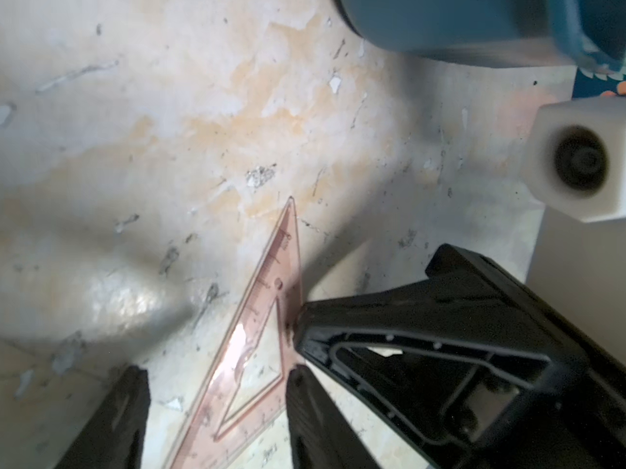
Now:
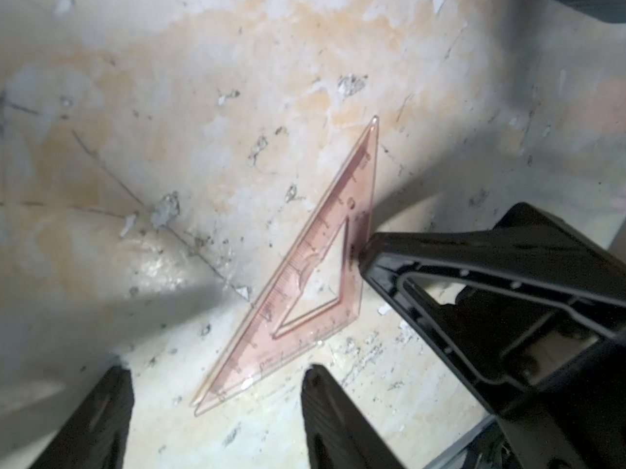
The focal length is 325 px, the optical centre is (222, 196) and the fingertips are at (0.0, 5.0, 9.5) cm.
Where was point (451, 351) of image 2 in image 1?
[394, 415]
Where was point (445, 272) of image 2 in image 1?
[373, 338]
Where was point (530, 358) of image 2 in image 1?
[468, 412]
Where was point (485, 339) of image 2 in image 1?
[425, 394]
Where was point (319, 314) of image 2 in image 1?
[264, 396]
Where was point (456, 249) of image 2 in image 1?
[380, 312]
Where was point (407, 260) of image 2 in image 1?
[335, 331]
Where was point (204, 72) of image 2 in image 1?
[95, 207]
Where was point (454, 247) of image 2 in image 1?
[378, 309]
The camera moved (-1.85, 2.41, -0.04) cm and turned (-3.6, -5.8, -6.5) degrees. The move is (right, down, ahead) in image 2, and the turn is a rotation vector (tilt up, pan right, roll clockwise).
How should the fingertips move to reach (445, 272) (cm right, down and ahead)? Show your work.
Same point in image 1: (373, 338)
Lens distortion: small
Corrected for the turn = (373, 338) rotated by (3.6, 5.8, 6.5) degrees = (393, 339)
Disparity in y = 339 − 272 = 67 px
Pixels from centre = 339 − 196 = 143 px
Depth = (focal length × move down − pixels from centre × move ahead) / disparity = (325 × 2.41 − 143 × (-0.04)) / 67 = (783.25 − (-5.72)) / 67 = 788.97 / 67 = 11.8 cm
Right of the camera ≈ 8.2 cm
Down from the camera ≈ 2.6 cm
Offset = (right, down, depth) − fingertips = (8.2, 2.6, 11.8) − (0.0, 5.0, 9.5) = (8.2, -2.4, 2.3) cm
Between the fingers? no
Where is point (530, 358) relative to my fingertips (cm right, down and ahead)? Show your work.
Same point in image 1: (468, 412)
Lens distortion: small
Corrected for the turn = (468, 412) rotated by (3.6, 5.8, 6.5) degrees = (485, 428)
Disparity in y = 428 − 358 = 70 px
Pixels from centre = 428 − 196 = 232 px
Depth = (focal length × move down − pixels from centre × move ahead) / disparity = (325 × 2.41 − 232 × (-0.04)) / 70 = (783.25 − (-9.28)) / 70 = 792.53 / 70 = 11.3 cm
Right of the camera ≈ 10.8 cm
Down from the camera ≈ 5.3 cm
Offset = (right, down, depth) − fingertips = (10.8, 5.3, 11.3) − (0.0, 5.0, 9.5) = (10.8, 0.3, 1.8) cm
Between the fingers? no
